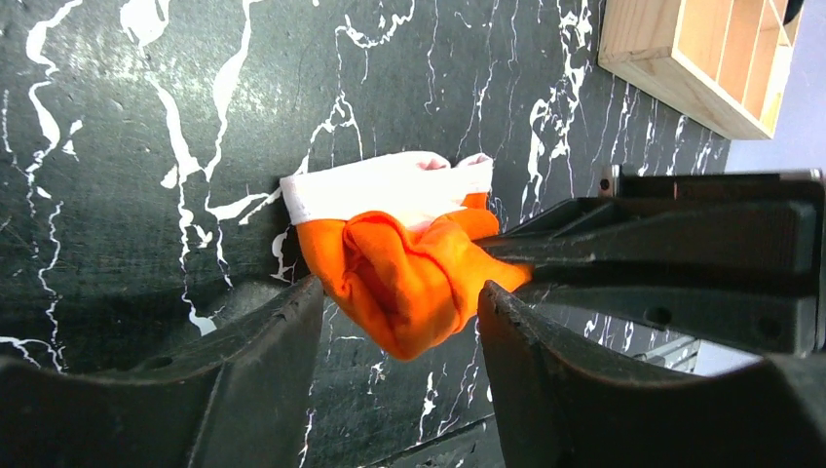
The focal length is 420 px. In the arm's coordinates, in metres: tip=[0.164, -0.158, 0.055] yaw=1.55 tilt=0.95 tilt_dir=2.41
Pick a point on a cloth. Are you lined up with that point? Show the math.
Cloth: at (391, 216)
Spot straight below the gripper: (398, 288)
Offset right in the image ~ 0.008 m
Offset up in the image ~ 0.023 m
Image right, in the arm's axes = (cos(yaw), sin(yaw)) = (cos(1.55), sin(1.55)) = (0.021, 1.000)
Image up, in the arm's axes = (-sin(yaw), cos(yaw)) = (-1.000, 0.021)
Move = offset right * image right + offset up * image up = 0.008 * (0.021, 1.000) + 0.023 * (-1.000, 0.021) = (-0.023, 0.008) m
Goal = tip + move = (0.164, -0.158) + (-0.023, 0.008) = (0.141, -0.150) m
Distance to move = sqrt((-0.023)**2 + 0.008**2) = 0.024 m
Lined up (within 0.02 m)? 0.024 >= 0.02, so no
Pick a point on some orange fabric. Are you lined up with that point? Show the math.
Orange fabric: at (402, 277)
Spot straight below the gripper: (398, 288)
Offset right in the image ~ 0.002 m
Offset up in the image ~ 0.003 m
Image right, in the arm's axes = (cos(yaw), sin(yaw)) = (cos(1.55), sin(1.55)) = (0.021, 1.000)
Image up, in the arm's axes = (-sin(yaw), cos(yaw)) = (-1.000, 0.021)
Move = offset right * image right + offset up * image up = 0.002 * (0.021, 1.000) + 0.003 * (-1.000, 0.021) = (-0.003, 0.002) m
Goal = tip + move = (0.164, -0.158) + (-0.003, 0.002) = (0.161, -0.156) m
Distance to move = sqrt((-0.003)**2 + 0.002**2) = 0.004 m
Lined up (within 0.02 m)? 0.004 < 0.02, so yes
